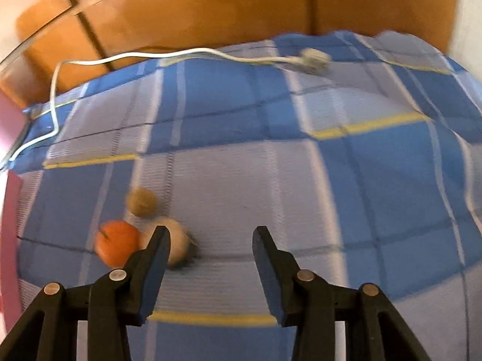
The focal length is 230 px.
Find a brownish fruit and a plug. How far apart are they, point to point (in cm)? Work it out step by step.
Brownish fruit: pixel (141, 203), depth ≈ 17.8 cm
Plug: pixel (313, 61), depth ≈ 23.6 cm
Offset in the image plane ≈ 24.0 cm
Depth offset = 23.6 - 17.8 = 5.8 cm
Distance = √(offset in the image plane² + depth offset²) = √(24.0² + 5.8²) = 24.7 cm
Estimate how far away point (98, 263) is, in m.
0.176
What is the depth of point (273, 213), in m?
0.169
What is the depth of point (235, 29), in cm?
32.7
